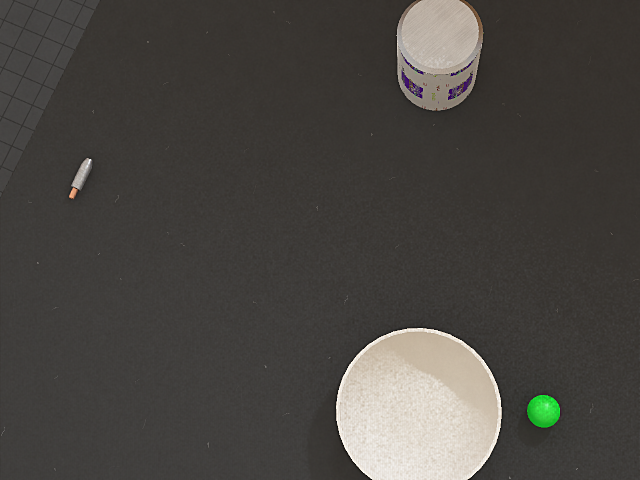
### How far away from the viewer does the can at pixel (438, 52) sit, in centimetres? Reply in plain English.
Around 92.9 cm.

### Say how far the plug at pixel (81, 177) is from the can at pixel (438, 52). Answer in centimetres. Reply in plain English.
~36.1 cm

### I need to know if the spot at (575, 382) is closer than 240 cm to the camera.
yes

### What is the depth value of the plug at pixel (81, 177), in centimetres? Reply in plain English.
The camera is 103.8 cm from the plug at pixel (81, 177).

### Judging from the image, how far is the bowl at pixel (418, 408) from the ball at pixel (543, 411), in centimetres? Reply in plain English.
11.1 cm

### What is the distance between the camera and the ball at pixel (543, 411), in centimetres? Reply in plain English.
94.6 cm.

